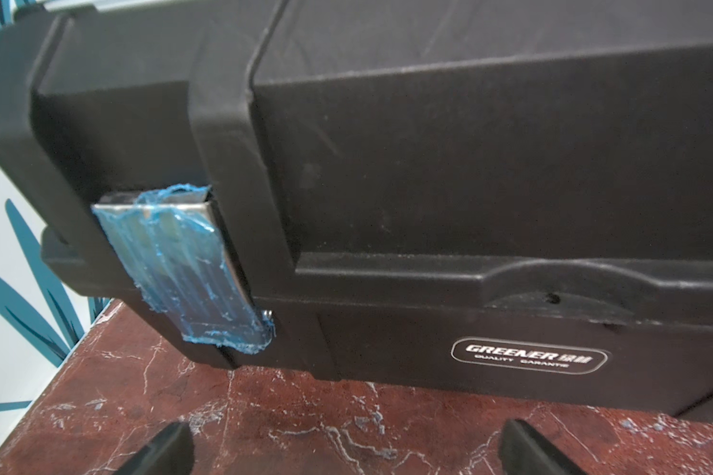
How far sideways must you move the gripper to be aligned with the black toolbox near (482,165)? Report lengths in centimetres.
right: 3.5
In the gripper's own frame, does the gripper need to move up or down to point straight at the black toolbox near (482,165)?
up
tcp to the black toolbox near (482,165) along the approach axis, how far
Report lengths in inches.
0.8
